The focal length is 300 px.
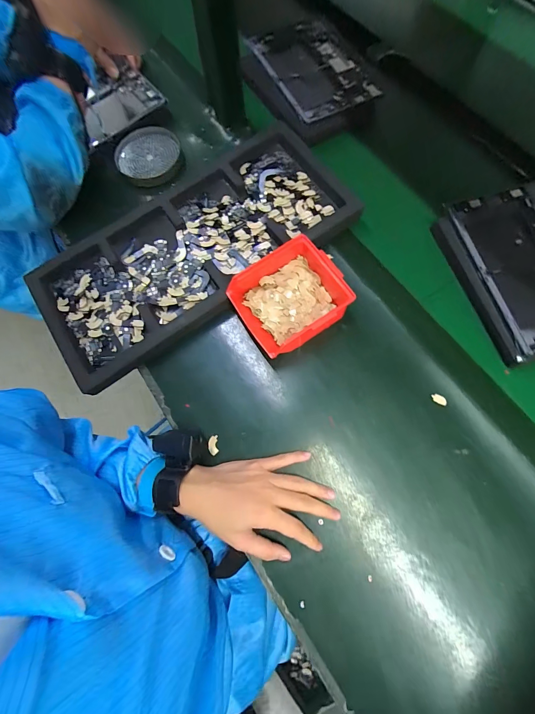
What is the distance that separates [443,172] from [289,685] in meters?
1.366

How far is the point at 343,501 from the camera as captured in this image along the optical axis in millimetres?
382

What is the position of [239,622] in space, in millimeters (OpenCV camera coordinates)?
(-39, 359, 411)

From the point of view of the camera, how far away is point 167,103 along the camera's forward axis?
546 mm

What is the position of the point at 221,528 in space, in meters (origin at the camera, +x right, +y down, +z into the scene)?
(-0.053, 0.197, 0.349)

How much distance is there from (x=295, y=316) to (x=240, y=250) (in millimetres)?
137

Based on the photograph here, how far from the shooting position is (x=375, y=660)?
0.339 metres

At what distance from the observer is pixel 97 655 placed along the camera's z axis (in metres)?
0.205

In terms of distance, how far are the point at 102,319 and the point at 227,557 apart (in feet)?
1.294

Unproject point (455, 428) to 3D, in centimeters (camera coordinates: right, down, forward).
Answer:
(24.4, 9.3, 39.5)

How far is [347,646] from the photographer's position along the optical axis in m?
0.345

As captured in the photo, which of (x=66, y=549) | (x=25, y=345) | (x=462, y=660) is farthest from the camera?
(x=25, y=345)

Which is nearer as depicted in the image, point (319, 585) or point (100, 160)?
point (319, 585)

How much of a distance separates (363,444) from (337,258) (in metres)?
0.280

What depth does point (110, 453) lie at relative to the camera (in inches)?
15.03

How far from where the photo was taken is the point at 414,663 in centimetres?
33.4

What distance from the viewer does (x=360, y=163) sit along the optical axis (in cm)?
55.3

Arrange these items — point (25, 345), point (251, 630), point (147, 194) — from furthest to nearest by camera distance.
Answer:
point (25, 345)
point (147, 194)
point (251, 630)

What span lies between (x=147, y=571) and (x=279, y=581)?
169mm

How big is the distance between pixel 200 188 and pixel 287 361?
32.5cm

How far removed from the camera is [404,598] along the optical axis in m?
0.350

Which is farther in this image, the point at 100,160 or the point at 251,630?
the point at 100,160

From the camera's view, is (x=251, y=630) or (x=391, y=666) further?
(x=251, y=630)
